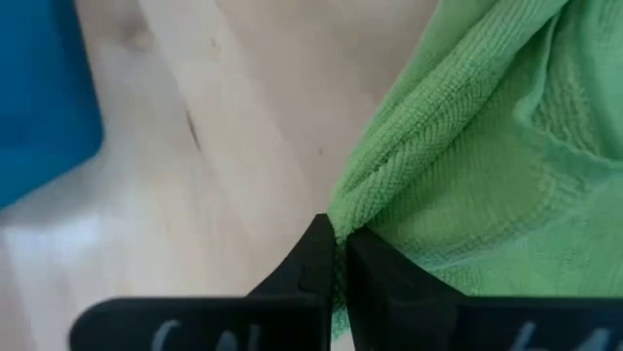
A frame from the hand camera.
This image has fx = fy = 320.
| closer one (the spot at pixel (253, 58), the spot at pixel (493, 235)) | The spot at pixel (493, 235). |
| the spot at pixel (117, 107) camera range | 210 mm. |
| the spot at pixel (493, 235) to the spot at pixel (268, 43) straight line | 142 mm. |
